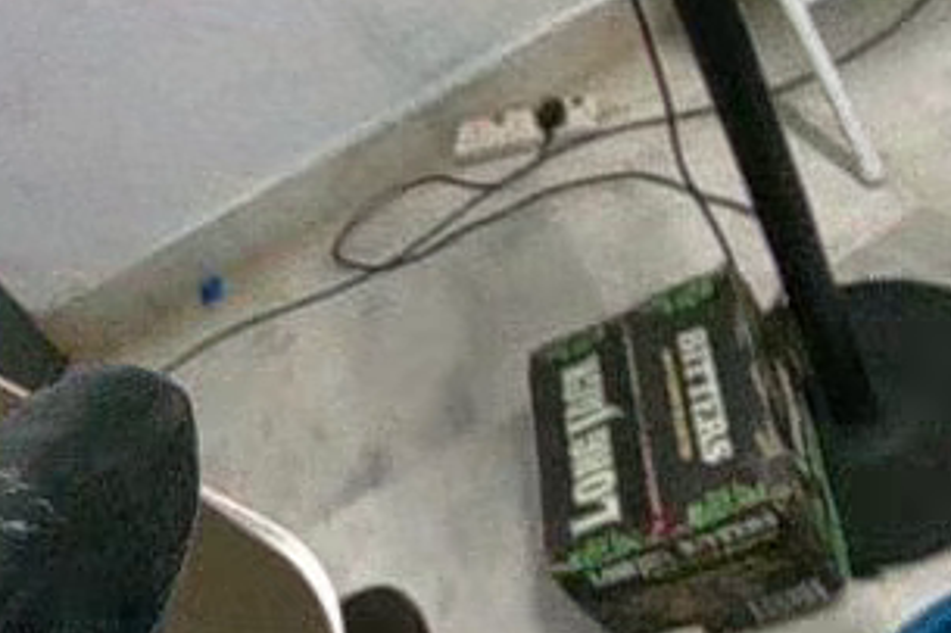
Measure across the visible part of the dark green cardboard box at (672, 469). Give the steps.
Real span ≈ 25.1 cm
Endpoints: (621, 315), (726, 631)
Apparent span = √((726 - 621)² + (631 - 315)²) = 333 px
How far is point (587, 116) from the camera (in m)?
1.395
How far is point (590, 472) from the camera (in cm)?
92.5
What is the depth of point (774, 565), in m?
0.886
